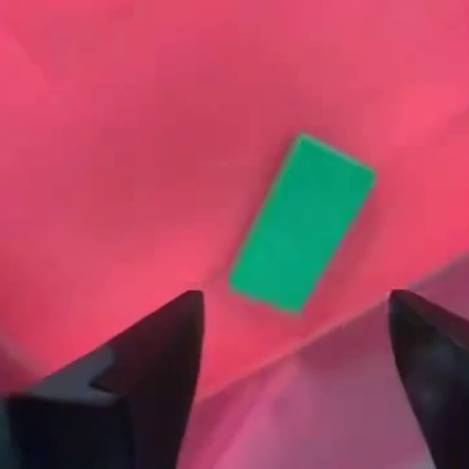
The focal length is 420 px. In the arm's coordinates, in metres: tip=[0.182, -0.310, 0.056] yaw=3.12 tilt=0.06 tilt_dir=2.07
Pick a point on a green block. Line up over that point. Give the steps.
Green block: pixel (325, 183)
Going straight down, the gripper lands at: (285, 235)
Offset right in the image: about 0.014 m
Offset up in the image: about 0.020 m
Image right, in the arm's axes = (cos(yaw), sin(yaw)) = (cos(3.12), sin(3.12)) = (-1.000, 0.022)
Image up, in the arm's axes = (-sin(yaw), cos(yaw)) = (-0.022, -1.000)
Move = offset right * image right + offset up * image up = 0.014 * (-1.000, 0.022) + 0.020 * (-0.022, -1.000) = (-0.014, -0.020) m
Target = tip + move = (0.182, -0.310) + (-0.014, -0.020) = (0.168, -0.330) m
Length of the move = sqrt((-0.014)^2 + (-0.020)^2) = 0.024 m
Lined up before moving (within 0.02 m)? 0.024 >= 0.02, so no
